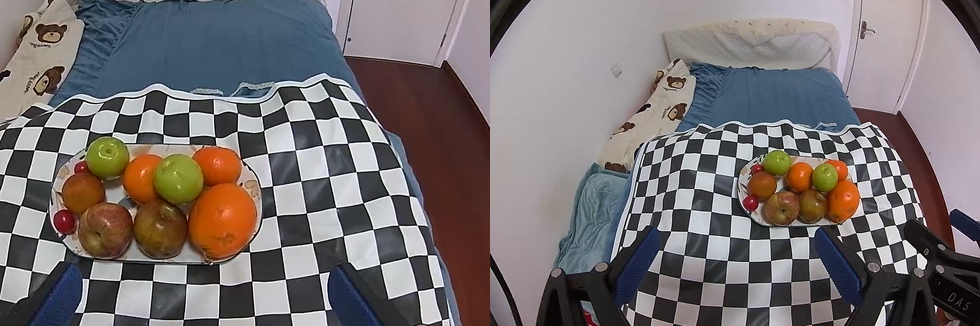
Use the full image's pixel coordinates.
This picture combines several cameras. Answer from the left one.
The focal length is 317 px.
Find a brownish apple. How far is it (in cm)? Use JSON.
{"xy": [160, 230], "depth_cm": 32.7}
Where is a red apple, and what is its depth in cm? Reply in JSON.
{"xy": [105, 230], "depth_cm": 31.8}
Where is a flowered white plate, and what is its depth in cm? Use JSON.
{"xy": [63, 174], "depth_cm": 38.4}
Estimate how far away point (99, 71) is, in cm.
113.4
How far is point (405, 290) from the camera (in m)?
0.28
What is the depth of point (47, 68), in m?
1.12
